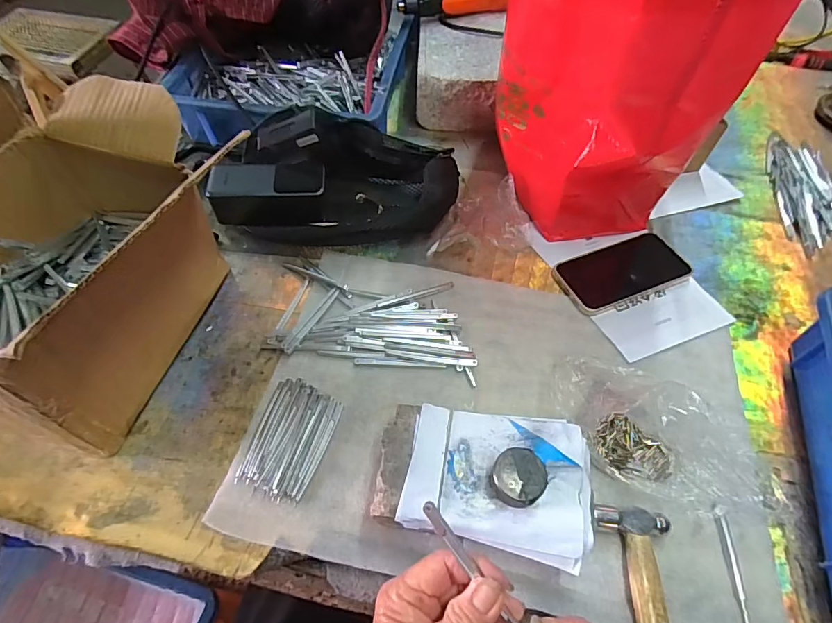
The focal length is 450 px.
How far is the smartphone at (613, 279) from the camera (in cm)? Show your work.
Opposite edges: (566, 295), (678, 253)
Real size across the line of sight ≈ 13.6 cm
Apparent size = √((678 − 566)² + (295 − 253)²) = 120 px
Distance from the camera = focal length × real size / apparent size = 450 × 13.6 / 120 = 51.0 cm
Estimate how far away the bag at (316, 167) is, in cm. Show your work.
Opposite edges: (227, 156), (442, 219)
Real size across the line of sight ≈ 27.0 cm
Apparent size = √((442 − 227)² + (219 − 156)²) = 224 px
Distance from the camera = focal length × real size / apparent size = 450 × 27.0 / 224 = 54.2 cm
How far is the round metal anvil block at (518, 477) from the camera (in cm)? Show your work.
Opposite edges: (518, 447), (518, 507)
Real size across the line of sight ≈ 4.5 cm
Apparent size = 507 − 447 = 60 px
Distance from the camera = focal length × real size / apparent size = 450 × 4.5 / 60 = 33.8 cm
